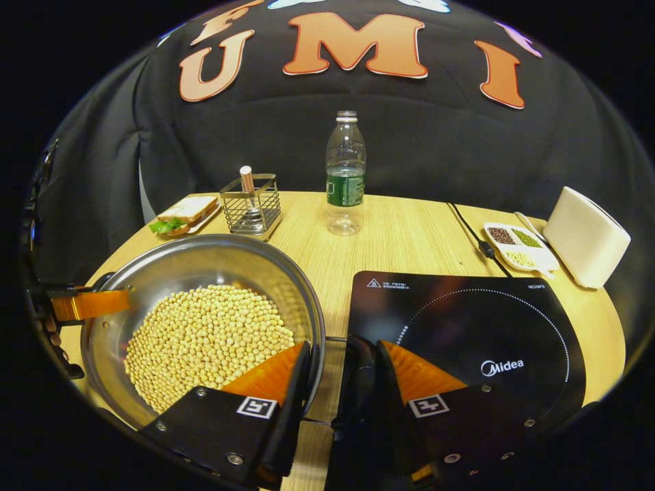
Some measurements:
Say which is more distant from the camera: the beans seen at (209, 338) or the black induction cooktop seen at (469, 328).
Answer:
the beans
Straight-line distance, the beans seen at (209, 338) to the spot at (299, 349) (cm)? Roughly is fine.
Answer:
around 12 centimetres
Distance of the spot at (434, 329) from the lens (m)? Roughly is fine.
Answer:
around 0.16 metres
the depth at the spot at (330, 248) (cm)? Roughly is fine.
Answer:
around 35 centimetres
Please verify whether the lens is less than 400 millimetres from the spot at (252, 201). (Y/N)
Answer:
Y
